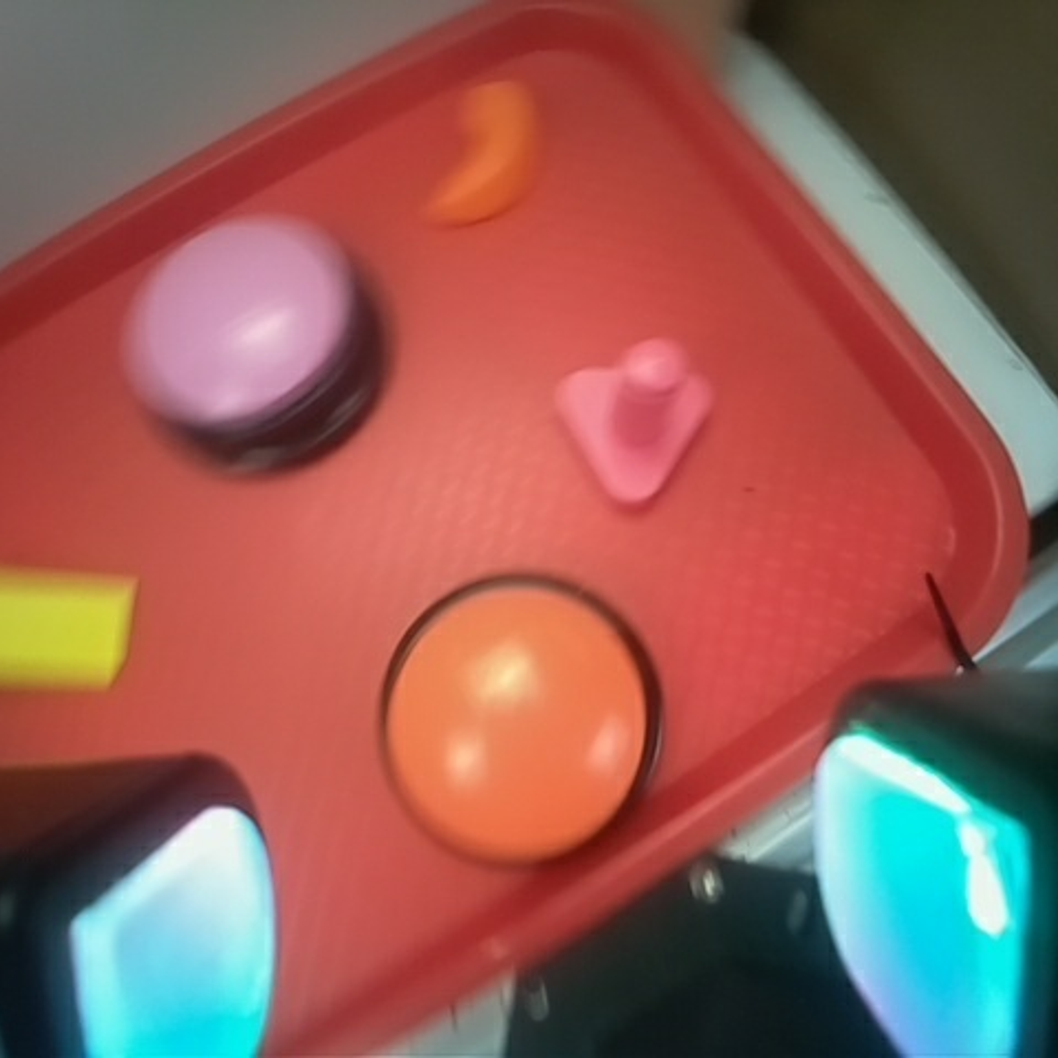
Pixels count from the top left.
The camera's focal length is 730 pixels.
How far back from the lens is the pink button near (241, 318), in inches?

9.1 in

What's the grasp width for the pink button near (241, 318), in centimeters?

8.0 cm

